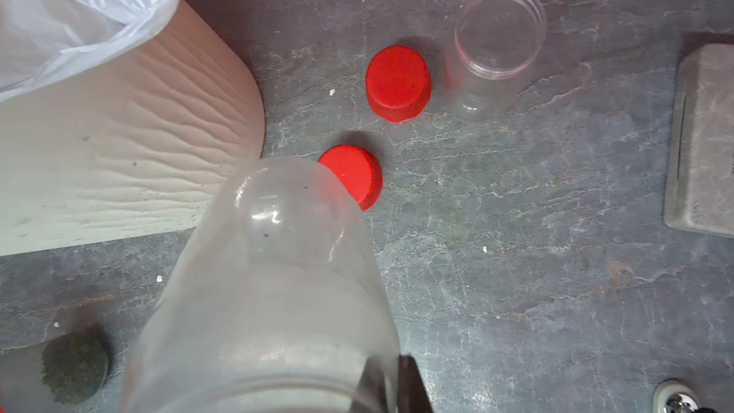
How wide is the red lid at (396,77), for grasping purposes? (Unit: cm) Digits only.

6.6

